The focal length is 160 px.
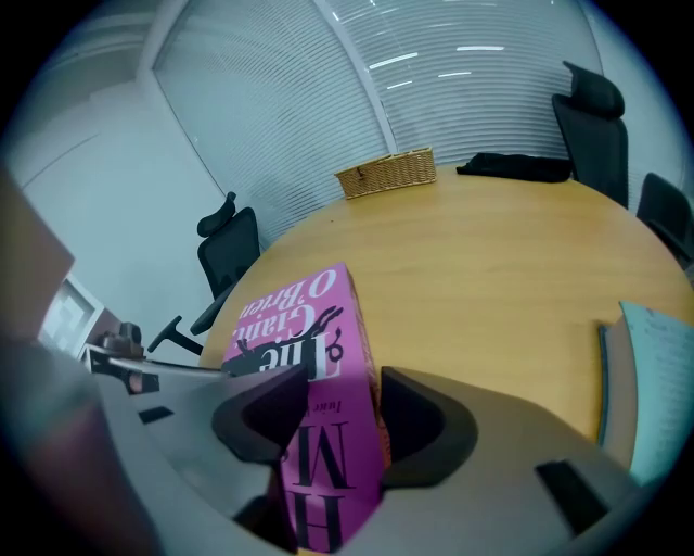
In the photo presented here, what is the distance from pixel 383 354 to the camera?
12.7cm

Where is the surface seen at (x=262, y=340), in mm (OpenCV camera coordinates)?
(-76, 50, 132)

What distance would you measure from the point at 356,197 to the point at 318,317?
1.621ft

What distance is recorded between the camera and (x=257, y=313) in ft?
0.51

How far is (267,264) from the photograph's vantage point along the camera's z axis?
38.1 centimetres

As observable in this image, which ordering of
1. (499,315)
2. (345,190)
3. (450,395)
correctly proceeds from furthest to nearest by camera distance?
1. (345,190)
2. (499,315)
3. (450,395)

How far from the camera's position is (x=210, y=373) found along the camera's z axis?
0.10m

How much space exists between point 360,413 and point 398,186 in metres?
0.51

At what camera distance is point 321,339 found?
0.12m

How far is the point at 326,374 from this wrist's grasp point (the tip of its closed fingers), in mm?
11

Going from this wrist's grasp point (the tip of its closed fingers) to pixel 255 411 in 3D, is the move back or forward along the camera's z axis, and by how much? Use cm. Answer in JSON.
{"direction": "back", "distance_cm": 5.6}

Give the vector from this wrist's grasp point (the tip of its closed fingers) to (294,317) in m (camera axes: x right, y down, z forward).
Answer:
(-0.039, -0.025, 0.028)

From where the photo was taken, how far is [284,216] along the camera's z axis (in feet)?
2.96

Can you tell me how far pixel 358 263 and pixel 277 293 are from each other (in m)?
0.12

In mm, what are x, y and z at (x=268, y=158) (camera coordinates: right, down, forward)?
(-399, -630, 652)

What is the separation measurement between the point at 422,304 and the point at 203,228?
1.14m

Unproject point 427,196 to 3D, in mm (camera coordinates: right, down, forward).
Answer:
(177, -198, 320)

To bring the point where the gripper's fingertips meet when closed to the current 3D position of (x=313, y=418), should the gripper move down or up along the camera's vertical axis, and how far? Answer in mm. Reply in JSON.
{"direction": "down", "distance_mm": 31}

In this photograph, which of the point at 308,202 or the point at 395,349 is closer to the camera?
the point at 395,349

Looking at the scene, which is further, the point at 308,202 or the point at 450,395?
the point at 308,202

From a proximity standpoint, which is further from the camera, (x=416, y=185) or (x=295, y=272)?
(x=416, y=185)

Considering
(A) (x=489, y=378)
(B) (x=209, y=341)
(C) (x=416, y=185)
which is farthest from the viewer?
(C) (x=416, y=185)

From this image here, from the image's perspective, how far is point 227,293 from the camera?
403 millimetres

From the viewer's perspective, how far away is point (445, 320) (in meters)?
0.12

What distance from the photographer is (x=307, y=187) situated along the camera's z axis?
0.73 metres

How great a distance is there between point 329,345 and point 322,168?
0.79 meters

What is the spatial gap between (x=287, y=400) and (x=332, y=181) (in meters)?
0.82
